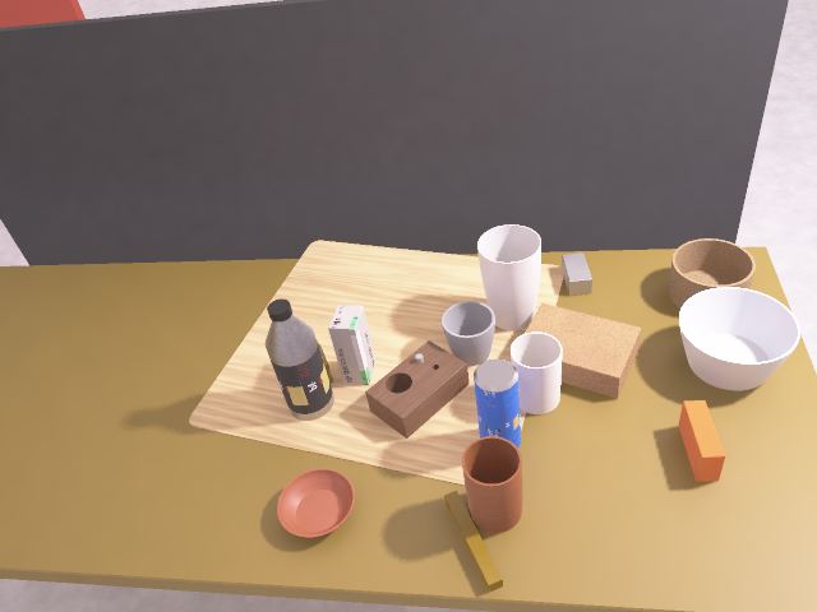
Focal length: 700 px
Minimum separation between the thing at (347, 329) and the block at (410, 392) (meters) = 0.038 metres
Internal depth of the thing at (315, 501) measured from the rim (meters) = 0.020 metres
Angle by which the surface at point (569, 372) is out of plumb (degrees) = 0°
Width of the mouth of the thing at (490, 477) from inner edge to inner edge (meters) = 0.062 metres
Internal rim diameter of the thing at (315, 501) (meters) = 0.093 metres
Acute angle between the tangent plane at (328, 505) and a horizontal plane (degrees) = 0°
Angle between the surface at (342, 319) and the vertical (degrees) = 90°
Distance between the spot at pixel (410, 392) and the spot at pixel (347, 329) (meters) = 0.120 metres
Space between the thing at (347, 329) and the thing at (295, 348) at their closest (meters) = 0.022 metres
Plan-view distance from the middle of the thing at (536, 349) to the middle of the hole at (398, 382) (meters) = 0.187 metres
